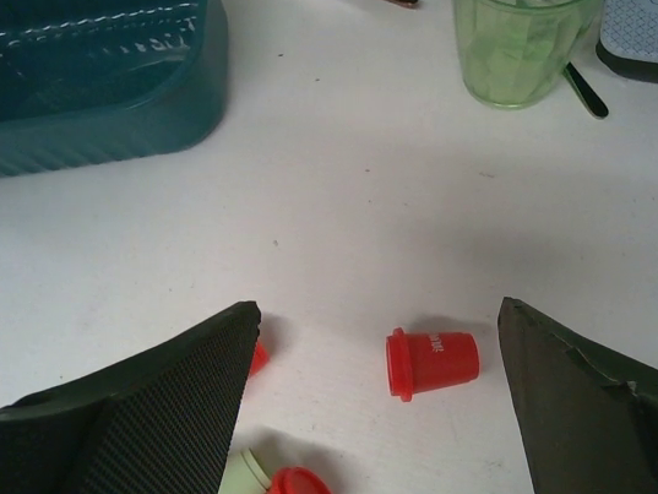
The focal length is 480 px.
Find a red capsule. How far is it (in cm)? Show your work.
Position in the image: (431, 361)
Endpoints: (387, 365), (479, 365)
Apparent size = 479 - 387 = 92 px
Real size ≈ 4.6 cm
Distance from the camera = focal length × real size / apparent size = 480 × 4.6 / 92 = 24.0 cm
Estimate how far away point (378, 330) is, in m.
0.266
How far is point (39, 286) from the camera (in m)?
0.300
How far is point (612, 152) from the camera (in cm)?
29.0
